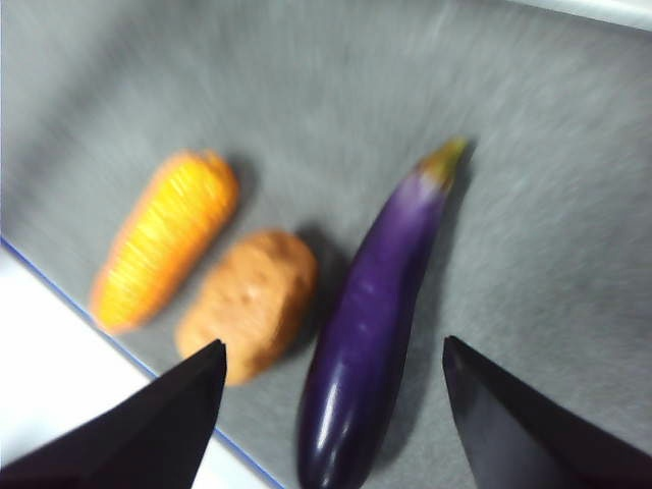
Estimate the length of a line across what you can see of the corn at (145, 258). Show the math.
Physical span ≈ 13.6 cm
Endpoints: (97, 323), (221, 158)
Span in pixels = √((221 - 97)² + (323 - 158)²) = 206 px
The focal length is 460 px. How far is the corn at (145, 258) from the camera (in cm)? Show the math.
Depth = focal length · physical span / span in pixels = 460 · 13.6 / 206 = 30.4 cm
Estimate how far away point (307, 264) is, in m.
0.26
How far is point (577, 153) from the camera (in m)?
0.24
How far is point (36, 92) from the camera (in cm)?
42.7
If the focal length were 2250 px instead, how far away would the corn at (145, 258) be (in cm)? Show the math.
Depth = focal length · physical span / span in pixels = 2250 · 13.6 / 206 = 148.5 cm
